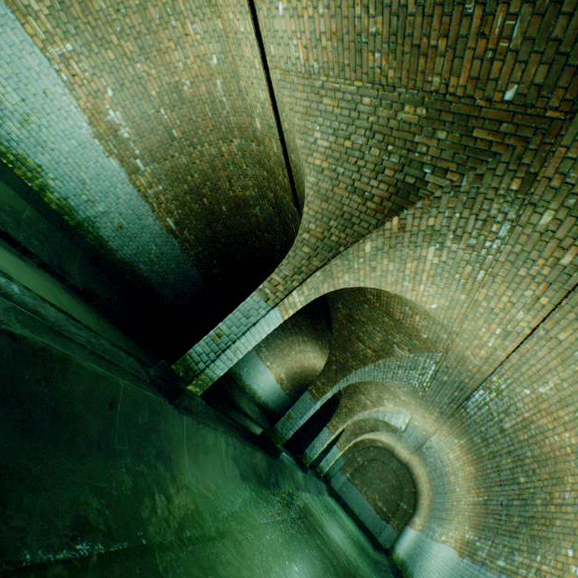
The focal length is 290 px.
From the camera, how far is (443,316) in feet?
18.1

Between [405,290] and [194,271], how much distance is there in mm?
6505

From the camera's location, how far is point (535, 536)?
4760mm

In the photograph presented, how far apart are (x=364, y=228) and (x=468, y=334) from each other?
117 inches

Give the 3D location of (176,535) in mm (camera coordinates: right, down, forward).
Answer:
(-946, 2070, 2442)

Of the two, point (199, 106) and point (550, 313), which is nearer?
point (550, 313)

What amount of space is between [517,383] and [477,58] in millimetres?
5130

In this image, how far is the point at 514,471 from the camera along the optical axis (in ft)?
19.5

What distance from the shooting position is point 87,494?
1.94 meters

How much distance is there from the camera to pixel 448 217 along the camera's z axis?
3.81m

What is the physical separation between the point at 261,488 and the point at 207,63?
26.8 feet

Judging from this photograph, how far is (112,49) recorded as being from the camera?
5261mm

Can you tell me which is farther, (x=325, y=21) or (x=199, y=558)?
(x=325, y=21)

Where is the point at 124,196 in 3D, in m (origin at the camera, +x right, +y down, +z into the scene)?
(-3.83, -2.16, 6.77)

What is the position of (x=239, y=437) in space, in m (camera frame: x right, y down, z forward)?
(-0.98, 2.97, 5.83)

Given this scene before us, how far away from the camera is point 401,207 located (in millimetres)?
3864

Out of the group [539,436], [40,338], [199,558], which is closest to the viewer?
[40,338]

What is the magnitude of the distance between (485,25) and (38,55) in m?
6.47

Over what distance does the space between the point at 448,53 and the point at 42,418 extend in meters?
4.62

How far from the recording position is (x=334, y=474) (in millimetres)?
19518

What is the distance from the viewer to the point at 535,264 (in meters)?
3.51

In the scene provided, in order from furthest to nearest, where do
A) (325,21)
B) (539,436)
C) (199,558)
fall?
(539,436) > (325,21) > (199,558)

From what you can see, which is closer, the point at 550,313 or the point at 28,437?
the point at 28,437
